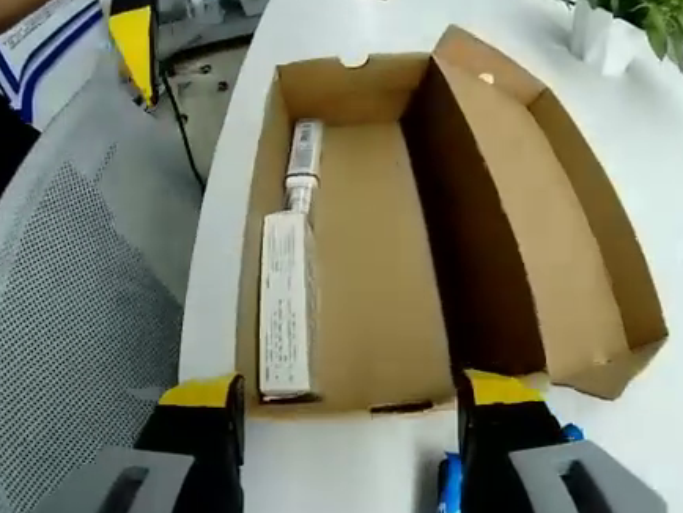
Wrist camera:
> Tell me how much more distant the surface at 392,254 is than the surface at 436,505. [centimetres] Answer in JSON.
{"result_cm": 9.4}
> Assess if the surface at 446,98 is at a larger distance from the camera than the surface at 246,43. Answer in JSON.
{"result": false}
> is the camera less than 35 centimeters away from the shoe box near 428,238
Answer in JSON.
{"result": true}
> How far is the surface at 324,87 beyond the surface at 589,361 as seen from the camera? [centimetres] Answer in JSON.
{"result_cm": 14.1}
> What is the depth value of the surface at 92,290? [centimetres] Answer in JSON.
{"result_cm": 22.1}
